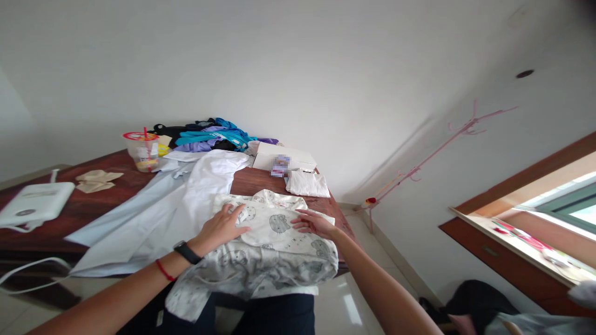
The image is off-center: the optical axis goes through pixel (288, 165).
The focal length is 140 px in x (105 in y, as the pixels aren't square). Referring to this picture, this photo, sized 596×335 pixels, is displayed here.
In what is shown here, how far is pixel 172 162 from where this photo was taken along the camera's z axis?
2.005 feet

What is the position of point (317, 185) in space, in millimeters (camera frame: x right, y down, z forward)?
(140, 129, 698)

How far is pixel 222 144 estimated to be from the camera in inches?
31.14

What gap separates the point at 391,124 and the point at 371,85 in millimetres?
414

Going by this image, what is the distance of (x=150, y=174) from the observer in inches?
21.10

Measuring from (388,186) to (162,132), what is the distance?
1.889m

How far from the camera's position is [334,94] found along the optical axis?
107.0 cm

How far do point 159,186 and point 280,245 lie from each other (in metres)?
0.464

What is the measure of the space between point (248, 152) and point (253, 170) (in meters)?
0.199

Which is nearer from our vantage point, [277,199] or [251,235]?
[251,235]

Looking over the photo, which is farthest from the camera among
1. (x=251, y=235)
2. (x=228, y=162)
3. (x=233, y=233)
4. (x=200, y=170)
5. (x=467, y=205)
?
(x=467, y=205)

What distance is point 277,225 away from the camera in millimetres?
465

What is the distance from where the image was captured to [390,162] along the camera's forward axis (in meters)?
1.365

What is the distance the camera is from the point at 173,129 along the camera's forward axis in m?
0.831

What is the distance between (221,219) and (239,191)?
211 mm

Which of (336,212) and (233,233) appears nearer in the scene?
(233,233)

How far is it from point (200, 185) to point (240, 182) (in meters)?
0.156

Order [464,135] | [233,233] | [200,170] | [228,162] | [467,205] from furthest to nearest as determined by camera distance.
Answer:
[467,205] > [464,135] > [228,162] > [200,170] > [233,233]

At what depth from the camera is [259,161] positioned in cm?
74.7

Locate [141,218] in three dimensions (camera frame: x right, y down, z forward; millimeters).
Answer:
(-385, 183, 375)

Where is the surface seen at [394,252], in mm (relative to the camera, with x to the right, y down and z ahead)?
(1008, 1089, 1363)

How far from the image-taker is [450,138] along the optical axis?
1052mm
